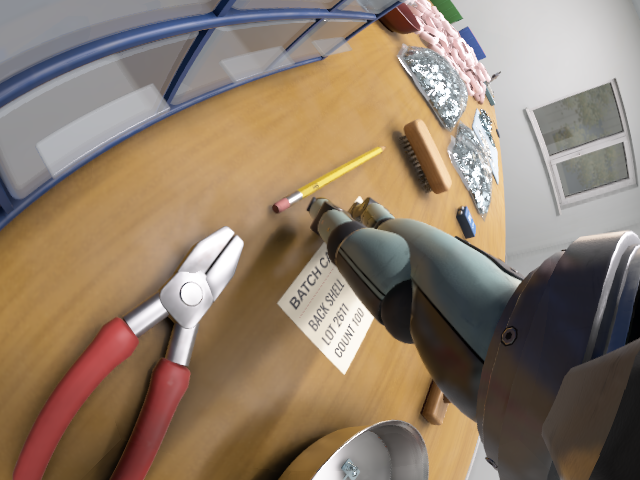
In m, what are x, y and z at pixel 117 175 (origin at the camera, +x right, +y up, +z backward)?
(-0.102, 0.032, -0.122)

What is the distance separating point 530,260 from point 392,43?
391.9cm

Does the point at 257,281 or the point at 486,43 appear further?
the point at 486,43

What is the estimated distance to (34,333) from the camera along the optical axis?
0.260ft

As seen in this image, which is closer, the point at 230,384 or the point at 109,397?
the point at 109,397

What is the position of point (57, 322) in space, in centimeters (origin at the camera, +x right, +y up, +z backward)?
(-11.4, -3.6, -8.8)

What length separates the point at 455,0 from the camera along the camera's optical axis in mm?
2052

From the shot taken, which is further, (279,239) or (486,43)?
(486,43)

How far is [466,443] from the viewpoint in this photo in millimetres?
321

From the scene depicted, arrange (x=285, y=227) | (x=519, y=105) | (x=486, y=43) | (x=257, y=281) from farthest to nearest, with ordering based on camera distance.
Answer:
1. (x=519, y=105)
2. (x=486, y=43)
3. (x=285, y=227)
4. (x=257, y=281)

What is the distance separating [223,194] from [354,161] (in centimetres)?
12.9

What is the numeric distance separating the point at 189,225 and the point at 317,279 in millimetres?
92

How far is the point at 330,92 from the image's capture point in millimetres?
264

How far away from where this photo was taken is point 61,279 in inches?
3.70

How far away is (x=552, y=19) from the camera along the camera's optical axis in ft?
5.385

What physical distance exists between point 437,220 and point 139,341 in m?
0.353

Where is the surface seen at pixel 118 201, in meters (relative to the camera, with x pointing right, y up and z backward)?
(-0.099, 0.019, -0.120)

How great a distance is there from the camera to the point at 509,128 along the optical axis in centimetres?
263.2

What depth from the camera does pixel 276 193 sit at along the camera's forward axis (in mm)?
191

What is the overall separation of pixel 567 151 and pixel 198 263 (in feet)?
12.580

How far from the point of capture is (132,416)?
100 mm

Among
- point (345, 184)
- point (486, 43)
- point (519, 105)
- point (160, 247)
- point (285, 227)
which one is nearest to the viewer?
point (160, 247)

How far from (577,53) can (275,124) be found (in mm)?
3481
